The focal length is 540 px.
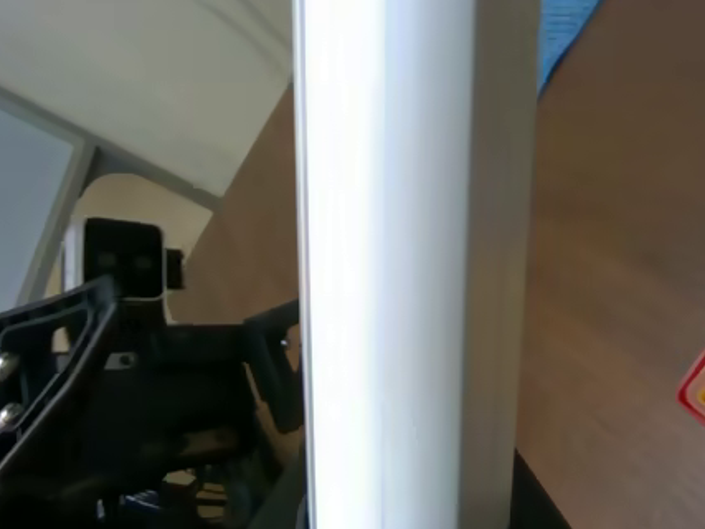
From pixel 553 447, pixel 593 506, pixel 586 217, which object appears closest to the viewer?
pixel 593 506

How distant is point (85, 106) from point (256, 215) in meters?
0.891

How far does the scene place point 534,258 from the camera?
0.381m

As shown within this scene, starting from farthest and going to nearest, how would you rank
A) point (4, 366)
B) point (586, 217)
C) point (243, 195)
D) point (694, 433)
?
point (243, 195)
point (586, 217)
point (694, 433)
point (4, 366)

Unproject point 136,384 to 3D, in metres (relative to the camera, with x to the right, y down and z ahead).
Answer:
(-0.097, 0.054, 0.252)

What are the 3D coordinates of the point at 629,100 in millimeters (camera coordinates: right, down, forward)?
(196, -117, 368)

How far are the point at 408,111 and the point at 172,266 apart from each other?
0.277 meters

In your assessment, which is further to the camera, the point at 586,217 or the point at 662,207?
the point at 586,217

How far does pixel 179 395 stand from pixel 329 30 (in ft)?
0.789

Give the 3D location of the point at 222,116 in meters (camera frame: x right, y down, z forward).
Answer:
(-0.369, -0.423, 1.597)

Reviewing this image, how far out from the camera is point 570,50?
427mm

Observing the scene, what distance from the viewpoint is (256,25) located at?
1.568 m

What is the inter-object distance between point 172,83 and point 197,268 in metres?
0.848

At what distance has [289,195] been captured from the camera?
70.2 centimetres

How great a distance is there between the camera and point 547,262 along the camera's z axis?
1.218 feet

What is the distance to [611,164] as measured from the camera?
1.183ft

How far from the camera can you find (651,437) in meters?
0.280

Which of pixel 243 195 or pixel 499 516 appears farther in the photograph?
pixel 243 195

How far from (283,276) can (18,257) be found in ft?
2.988

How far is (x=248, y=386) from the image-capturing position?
29.3cm

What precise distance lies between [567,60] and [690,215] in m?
0.181

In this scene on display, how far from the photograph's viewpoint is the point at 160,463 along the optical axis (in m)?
0.239

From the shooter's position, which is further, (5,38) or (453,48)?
(5,38)
